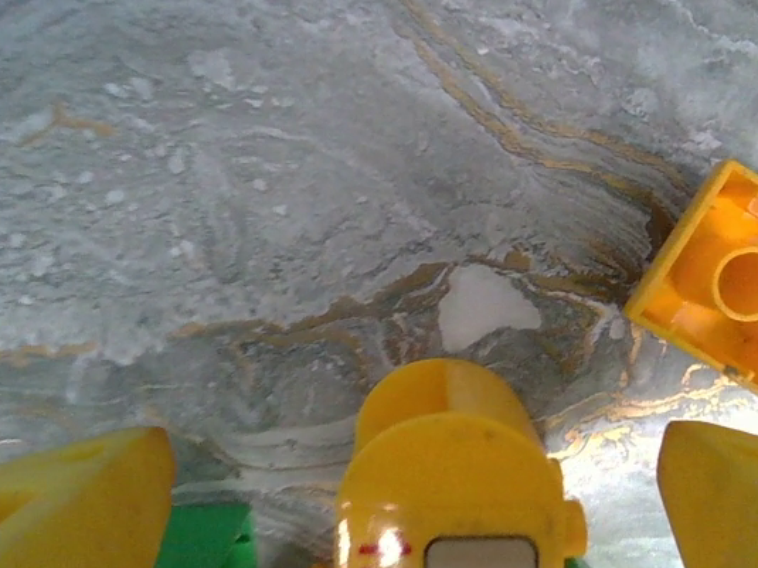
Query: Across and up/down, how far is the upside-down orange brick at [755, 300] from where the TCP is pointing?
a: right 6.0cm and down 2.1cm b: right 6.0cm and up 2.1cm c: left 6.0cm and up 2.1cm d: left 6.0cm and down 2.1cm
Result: b
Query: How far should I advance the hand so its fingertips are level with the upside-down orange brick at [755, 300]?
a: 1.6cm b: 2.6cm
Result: a
